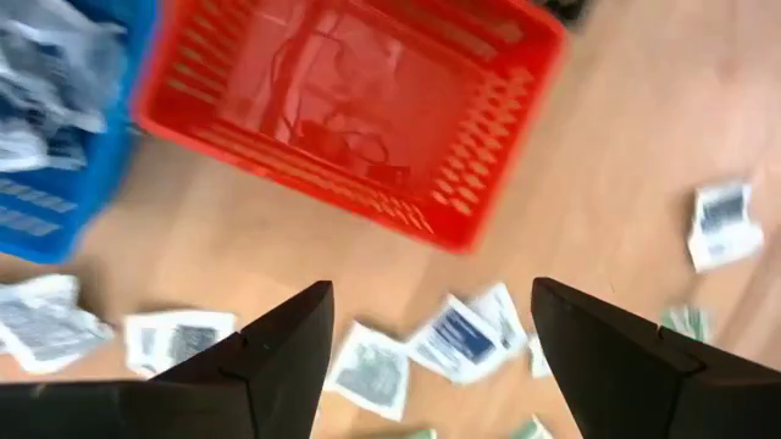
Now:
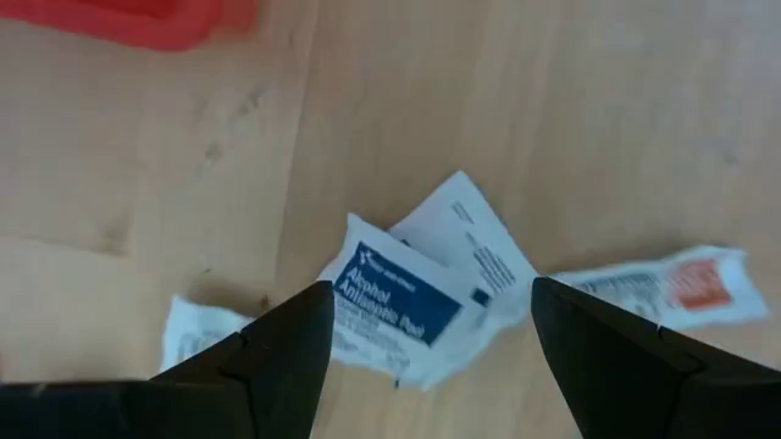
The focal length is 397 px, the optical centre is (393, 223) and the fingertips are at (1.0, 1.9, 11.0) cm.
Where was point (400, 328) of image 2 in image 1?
[463, 353]
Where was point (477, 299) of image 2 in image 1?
[502, 343]
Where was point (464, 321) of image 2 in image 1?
[495, 353]
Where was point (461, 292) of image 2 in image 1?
[495, 338]
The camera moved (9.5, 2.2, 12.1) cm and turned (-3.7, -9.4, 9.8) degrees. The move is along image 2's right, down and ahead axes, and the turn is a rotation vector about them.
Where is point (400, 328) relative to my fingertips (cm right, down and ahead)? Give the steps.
Match in image 1: (463, 353)
Lens distortion: small
With the camera's turn undone = (463, 353) rotated by (3.7, 9.4, -9.8) degrees = (551, 311)
Shift in x = 551 - 400 = 151 px
Pixels from centre = 551 - 393 = 158 px
Depth = (focal length * move right - pixels from centre * move ahead) / shift = (397 * 9.5 - 158 * 12.1) / 151 = (3771.5 - 1911.8) / 151 = 1859.7 / 151 = 12.3 cm
Right of the camera = (x - centre x) * depth / focal length = (400 - 393) * 12.3 / 397 = 0.2 cm
Down from the camera = (y - centre y) * depth / focal length = (328 - 223) * 12.3 / 397 = 3.3 cm
From the fingertips = (right, down, depth) - fingertips = (0.2, 3.3, 12.3) - (1.0, 1.9, 11.0) = (-0.8, 1.4, 1.3) cm
If I closed now, would that point be between the fingertips? maybe
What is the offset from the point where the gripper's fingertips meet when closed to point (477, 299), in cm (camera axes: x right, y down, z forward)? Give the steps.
Match in image 1: (502, 343)
Lens distortion: small
With the camera's turn undone = (502, 343) rotated by (3.7, 9.4, -9.8) degrees = (591, 296)
Shift in x = 591 - 477 = 114 px
Pixels from centre = 591 - 393 = 198 px
Depth = (focal length * move right - pixels from centre * move ahead) / shift = (397 * 9.5 - 198 * 12.1) / 114 = (3771.5 - 2395.8) / 114 = 1375.7 / 114 = 12.1 cm
Right of the camera = (x - centre x) * depth / focal length = (477 - 393) * 12.1 / 397 = 2.6 cm
Down from the camera = (y - centre y) * depth / focal length = (299 - 223) * 12.1 / 397 = 2.3 cm
From the fingertips = (right, down, depth) - fingertips = (2.6, 2.3, 12.1) - (1.0, 1.9, 11.0) = (1.6, 0.4, 1.1) cm
If I closed now, would that point be between the fingertips? maybe
